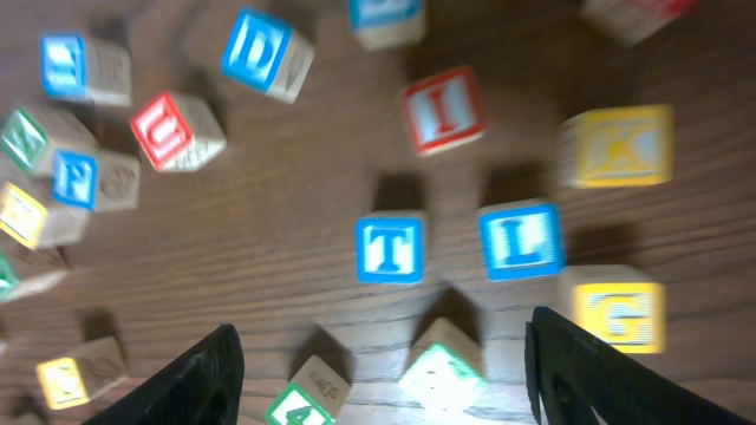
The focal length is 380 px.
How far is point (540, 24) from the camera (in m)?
0.179
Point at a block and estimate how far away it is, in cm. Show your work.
Position in the image: (268, 54)
Opposite edges: (229, 39), (307, 71)
Size in the image = sqrt((307 - 229)^2 + (71 - 39)^2) = 84 px
True size ≈ 4.0 cm
Distance from the camera = focal length * true size / size in the image = 380 * 4.0 / 84 = 18.1 cm
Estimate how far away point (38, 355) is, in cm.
27.8
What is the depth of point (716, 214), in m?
0.171
